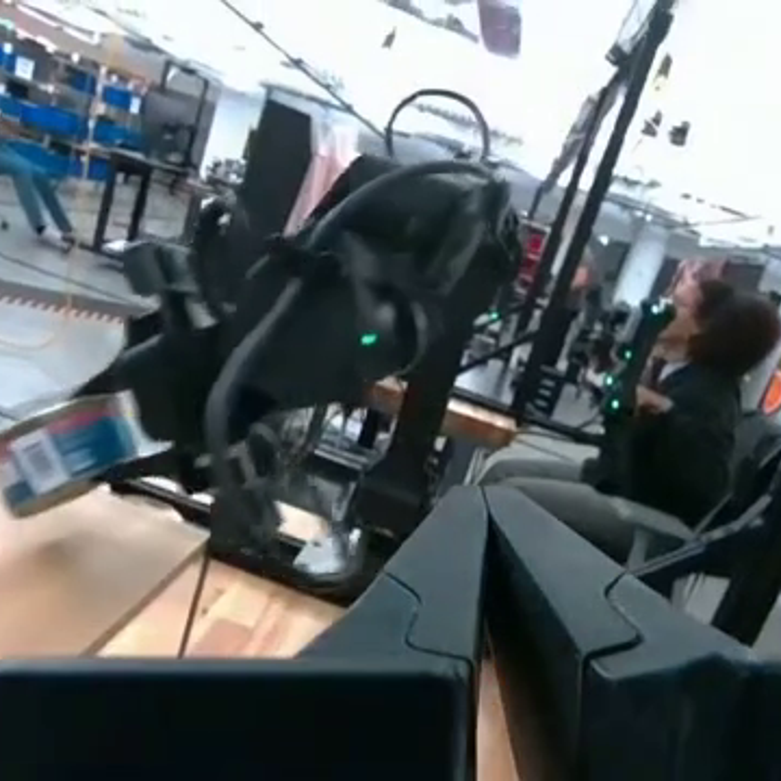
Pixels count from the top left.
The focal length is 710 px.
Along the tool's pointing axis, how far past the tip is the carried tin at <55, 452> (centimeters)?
27.8 centimeters
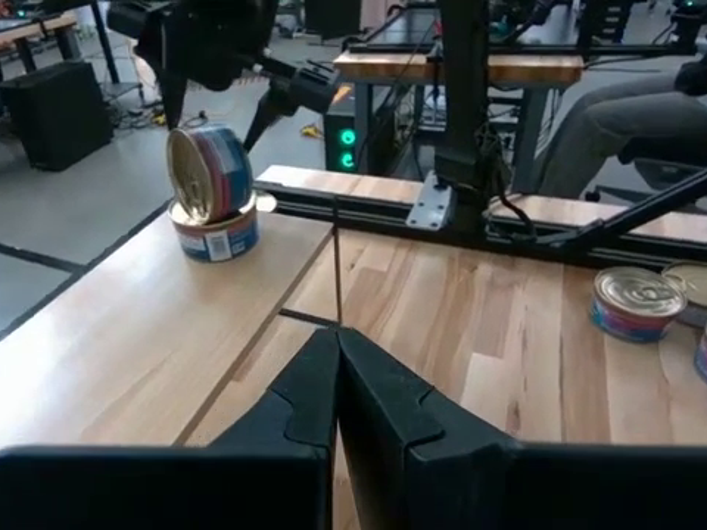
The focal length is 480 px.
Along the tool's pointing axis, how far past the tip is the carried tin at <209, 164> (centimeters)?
31.9 centimeters
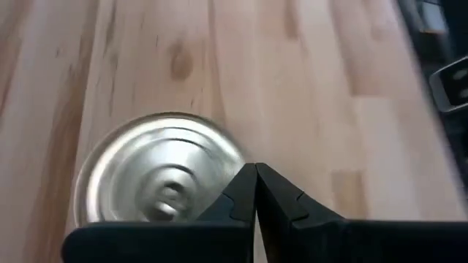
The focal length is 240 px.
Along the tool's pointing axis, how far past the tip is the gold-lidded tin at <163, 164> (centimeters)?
4.0 centimeters
